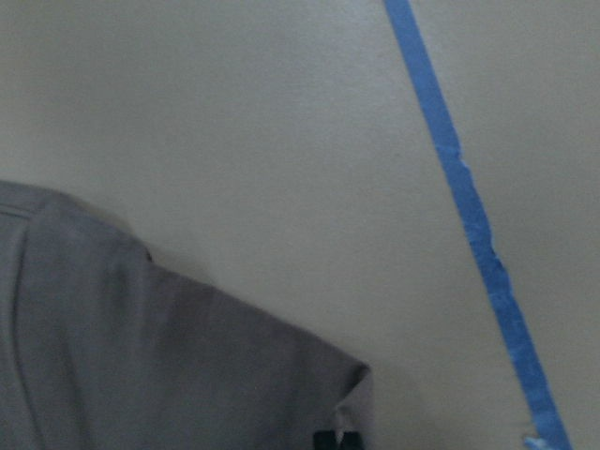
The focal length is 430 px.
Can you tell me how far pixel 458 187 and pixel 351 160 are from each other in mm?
46

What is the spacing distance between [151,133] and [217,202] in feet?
0.150

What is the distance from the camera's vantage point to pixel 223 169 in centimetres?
19.4

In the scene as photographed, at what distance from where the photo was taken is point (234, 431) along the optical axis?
181 millimetres

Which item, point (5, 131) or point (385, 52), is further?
point (5, 131)

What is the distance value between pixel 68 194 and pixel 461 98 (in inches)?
7.17

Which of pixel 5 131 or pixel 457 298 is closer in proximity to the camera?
pixel 457 298

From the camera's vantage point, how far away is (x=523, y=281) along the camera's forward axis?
171 mm

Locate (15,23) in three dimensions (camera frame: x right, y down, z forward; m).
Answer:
(-0.144, -0.101, 0.217)

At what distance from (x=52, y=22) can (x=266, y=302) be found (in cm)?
17.4

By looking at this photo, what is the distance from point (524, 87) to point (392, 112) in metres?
0.054

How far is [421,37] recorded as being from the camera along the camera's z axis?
18.6cm

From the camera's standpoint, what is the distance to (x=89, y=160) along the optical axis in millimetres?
204

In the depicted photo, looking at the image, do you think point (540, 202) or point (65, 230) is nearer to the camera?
point (540, 202)

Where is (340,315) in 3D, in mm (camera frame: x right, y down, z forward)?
(16, 38, 181)

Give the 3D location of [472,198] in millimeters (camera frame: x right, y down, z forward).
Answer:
(70, -10, 177)

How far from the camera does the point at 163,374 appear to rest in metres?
0.188

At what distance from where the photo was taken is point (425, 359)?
174mm

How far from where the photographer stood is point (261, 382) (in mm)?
182

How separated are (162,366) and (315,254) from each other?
8.2 centimetres

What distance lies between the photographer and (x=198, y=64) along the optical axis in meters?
0.200
